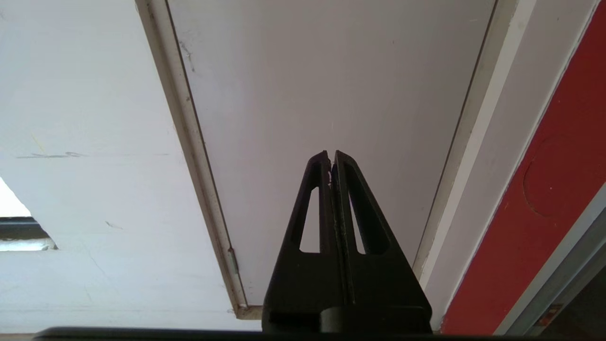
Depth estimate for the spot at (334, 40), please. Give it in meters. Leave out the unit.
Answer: 0.495
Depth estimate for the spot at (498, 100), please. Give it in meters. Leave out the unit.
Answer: 0.514
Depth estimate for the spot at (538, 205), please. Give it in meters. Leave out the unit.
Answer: 0.538
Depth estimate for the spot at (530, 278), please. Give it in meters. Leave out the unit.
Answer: 0.557
